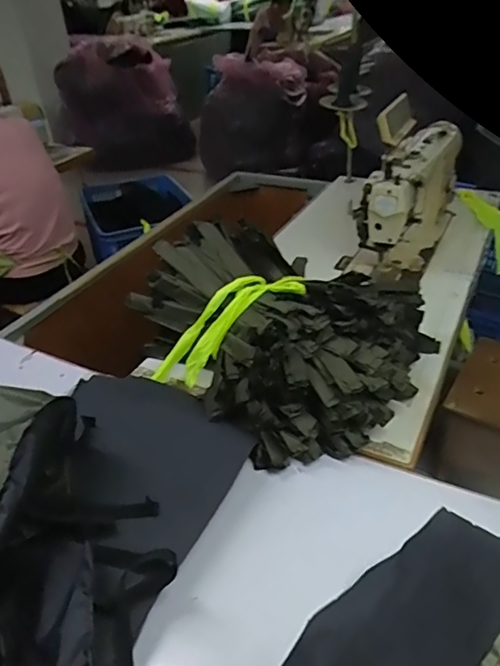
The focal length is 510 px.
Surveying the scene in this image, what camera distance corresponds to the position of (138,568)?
0.611 meters

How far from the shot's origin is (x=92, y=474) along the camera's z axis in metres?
0.769

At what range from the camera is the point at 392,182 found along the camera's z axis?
1.098 m

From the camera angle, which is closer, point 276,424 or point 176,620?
point 176,620

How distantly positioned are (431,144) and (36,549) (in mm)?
1238

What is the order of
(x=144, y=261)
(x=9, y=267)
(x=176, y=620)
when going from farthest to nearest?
(x=9, y=267), (x=144, y=261), (x=176, y=620)

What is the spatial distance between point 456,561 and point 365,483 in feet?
1.327

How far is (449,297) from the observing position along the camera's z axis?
111.3 cm

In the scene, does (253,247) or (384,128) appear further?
(384,128)

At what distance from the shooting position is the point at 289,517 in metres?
0.753

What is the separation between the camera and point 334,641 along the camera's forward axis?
1.249ft

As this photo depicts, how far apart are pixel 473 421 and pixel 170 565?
36.63 inches

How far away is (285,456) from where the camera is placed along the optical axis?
0.772 meters

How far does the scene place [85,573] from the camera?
1.895ft

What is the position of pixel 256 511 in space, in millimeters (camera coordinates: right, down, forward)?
(9, 260, 746)

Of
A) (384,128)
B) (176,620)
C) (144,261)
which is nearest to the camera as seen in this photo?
(176,620)

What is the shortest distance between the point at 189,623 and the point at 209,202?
1404 millimetres

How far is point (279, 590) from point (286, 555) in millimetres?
47

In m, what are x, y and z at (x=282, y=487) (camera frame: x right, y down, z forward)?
(0.048, 0.231, 0.767)

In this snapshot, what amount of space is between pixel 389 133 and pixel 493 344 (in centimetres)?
67.5

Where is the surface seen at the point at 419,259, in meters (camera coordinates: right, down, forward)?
(0.417, -0.182, 1.262)

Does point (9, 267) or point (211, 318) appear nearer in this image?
point (211, 318)

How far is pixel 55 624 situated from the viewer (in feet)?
1.790
